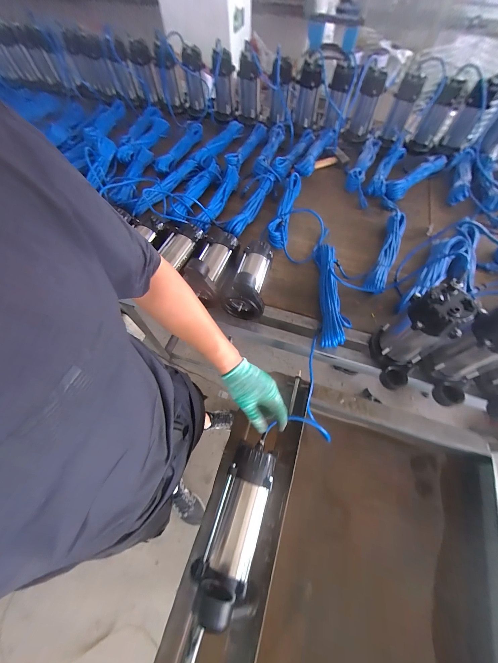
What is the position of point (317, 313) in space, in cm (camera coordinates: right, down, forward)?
(20.2, -5.2, 70.8)

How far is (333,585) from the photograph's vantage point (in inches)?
23.01

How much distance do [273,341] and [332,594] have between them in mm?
625

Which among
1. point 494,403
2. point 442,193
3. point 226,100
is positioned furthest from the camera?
point 226,100

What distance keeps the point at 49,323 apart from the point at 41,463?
119mm

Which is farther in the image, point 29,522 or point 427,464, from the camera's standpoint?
point 427,464

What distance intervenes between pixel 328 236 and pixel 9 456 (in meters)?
0.95

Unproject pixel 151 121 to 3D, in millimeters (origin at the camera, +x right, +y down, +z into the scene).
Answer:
(-500, -1076, 1223)

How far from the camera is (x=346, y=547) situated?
0.64m

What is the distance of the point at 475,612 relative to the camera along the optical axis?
19.81 inches

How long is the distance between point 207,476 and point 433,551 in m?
0.93

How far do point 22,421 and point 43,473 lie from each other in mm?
61

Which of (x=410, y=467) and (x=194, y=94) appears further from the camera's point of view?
(x=194, y=94)

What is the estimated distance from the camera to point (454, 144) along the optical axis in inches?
38.05

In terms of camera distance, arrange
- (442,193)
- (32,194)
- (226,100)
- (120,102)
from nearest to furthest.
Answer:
(32,194), (442,193), (226,100), (120,102)

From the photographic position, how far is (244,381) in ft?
1.44

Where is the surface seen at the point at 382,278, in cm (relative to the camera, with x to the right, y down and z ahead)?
(41.2, -16.3, 73.7)

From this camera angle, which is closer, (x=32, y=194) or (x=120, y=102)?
(x=32, y=194)

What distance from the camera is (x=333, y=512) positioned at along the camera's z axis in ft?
2.25

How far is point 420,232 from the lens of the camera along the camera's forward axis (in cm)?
86.1

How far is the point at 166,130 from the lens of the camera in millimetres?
1247

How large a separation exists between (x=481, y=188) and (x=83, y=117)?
65.17 inches

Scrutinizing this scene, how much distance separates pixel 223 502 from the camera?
44.5 cm
